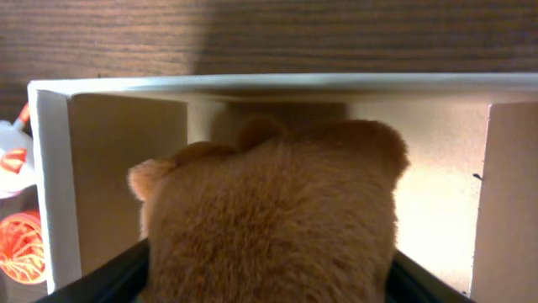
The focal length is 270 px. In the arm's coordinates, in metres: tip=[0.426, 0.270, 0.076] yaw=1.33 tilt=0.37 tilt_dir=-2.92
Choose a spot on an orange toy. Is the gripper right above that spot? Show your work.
Orange toy: at (21, 241)
Going straight down, the gripper lands at: (289, 192)
Error right in the picture: about -0.183 m
Error up in the picture: about -0.038 m
Picture right, in the arm's axes = (cos(yaw), sin(yaw)) = (cos(1.33), sin(1.33)) = (0.238, 0.971)
Picture up, in the arm's axes = (-sin(yaw), cos(yaw)) = (-0.971, 0.238)
Move = error right * picture right + error up * picture up = -0.183 * (0.238, 0.971) + (-0.038) * (-0.971, 0.238) = (-0.007, -0.187) m
New position = tip + move = (0.426, 0.270) + (-0.007, -0.187) = (0.419, 0.083) m
Length of the move = sqrt((-0.007)^2 + (-0.187)^2) = 0.187 m
Lined up (within 0.02 m)? 0.187 >= 0.02, so no
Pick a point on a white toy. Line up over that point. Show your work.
White toy: at (18, 179)
Going straight down, the gripper lands at: (289, 192)
Error right in the picture: about -0.176 m
Error up in the picture: about 0.006 m
Picture right, in the arm's axes = (cos(yaw), sin(yaw)) = (cos(1.33), sin(1.33)) = (0.238, 0.971)
Picture up, in the arm's axes = (-sin(yaw), cos(yaw)) = (-0.971, 0.238)
Move = error right * picture right + error up * picture up = -0.176 * (0.238, 0.971) + 0.006 * (-0.971, 0.238) = (-0.048, -0.169) m
New position = tip + move = (0.426, 0.270) + (-0.048, -0.169) = (0.378, 0.101) m
Length of the move = sqrt((-0.048)^2 + (-0.169)^2) = 0.176 m
Lined up before moving (within 0.02 m)? 0.176 >= 0.02, so no
